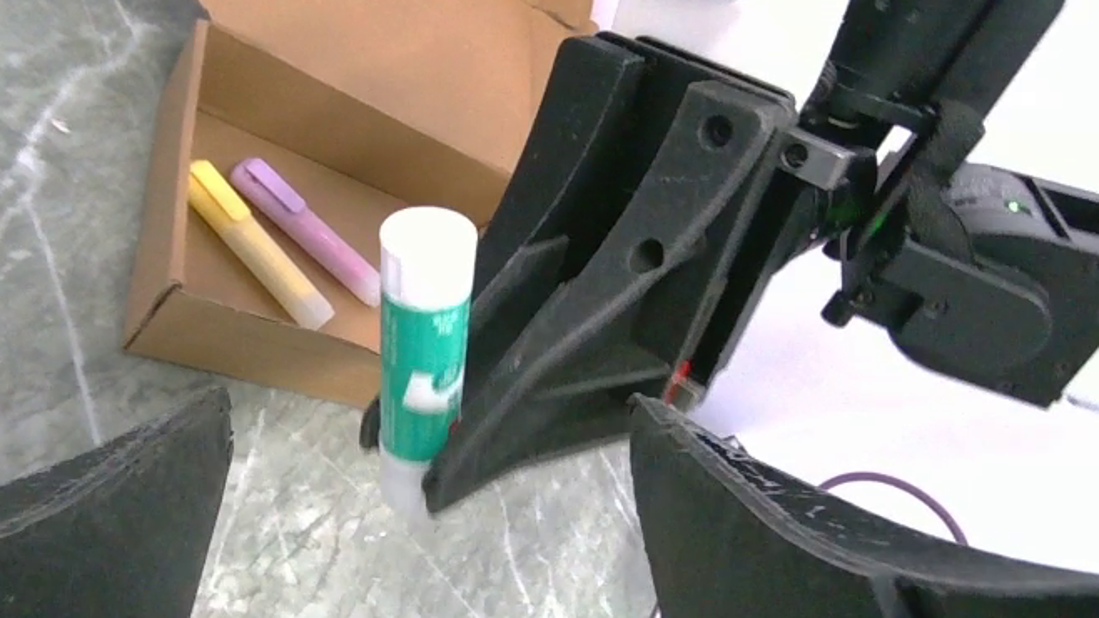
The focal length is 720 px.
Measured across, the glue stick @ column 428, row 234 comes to 19 millimetres.
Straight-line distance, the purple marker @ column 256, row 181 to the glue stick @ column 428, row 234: 309 millimetres.
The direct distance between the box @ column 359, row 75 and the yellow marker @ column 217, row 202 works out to 134 millimetres.
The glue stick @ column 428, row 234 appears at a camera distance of 145 millimetres.
